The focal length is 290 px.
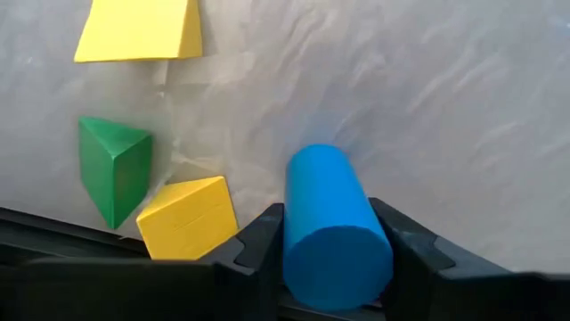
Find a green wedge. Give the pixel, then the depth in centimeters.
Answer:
(112, 168), 10.0 centimeters

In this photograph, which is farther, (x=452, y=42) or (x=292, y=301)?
(x=292, y=301)

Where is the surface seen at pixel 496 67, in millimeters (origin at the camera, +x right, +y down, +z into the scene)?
(85, -39, 116)

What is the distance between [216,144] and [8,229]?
99 millimetres

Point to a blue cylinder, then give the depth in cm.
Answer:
[331, 222], 7.3 cm

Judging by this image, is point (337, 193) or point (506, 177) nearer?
point (337, 193)

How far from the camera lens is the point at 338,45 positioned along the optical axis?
11.1 cm

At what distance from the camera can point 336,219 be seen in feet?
0.24

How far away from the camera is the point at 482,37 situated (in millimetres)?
111

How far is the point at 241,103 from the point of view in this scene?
118 millimetres

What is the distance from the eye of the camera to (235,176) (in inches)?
5.12

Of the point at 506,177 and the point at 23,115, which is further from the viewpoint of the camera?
the point at 506,177

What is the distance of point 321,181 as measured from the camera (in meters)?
0.10

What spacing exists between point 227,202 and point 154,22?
0.08 metres

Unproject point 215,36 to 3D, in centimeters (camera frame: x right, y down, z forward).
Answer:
(-2.7, -4.8, 10.7)

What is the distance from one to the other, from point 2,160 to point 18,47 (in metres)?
0.05

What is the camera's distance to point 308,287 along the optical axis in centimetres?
7.8

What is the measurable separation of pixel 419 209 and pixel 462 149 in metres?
0.03

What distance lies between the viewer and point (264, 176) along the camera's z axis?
0.13 metres
